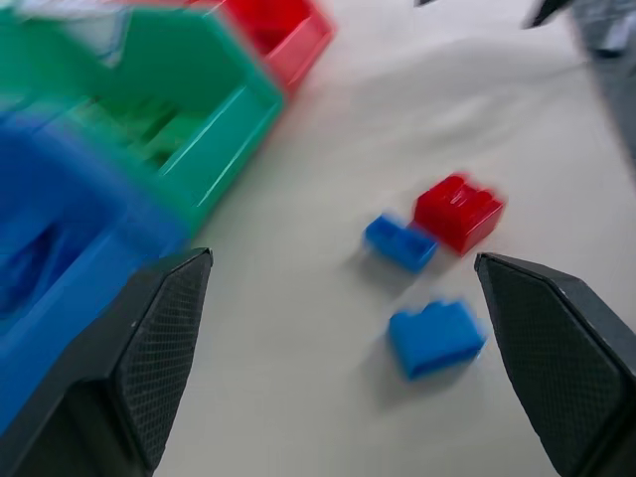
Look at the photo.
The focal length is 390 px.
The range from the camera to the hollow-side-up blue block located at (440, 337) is 154 mm.
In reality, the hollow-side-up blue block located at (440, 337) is 34 mm wide.
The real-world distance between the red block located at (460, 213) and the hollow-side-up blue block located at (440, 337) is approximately 69 mm.
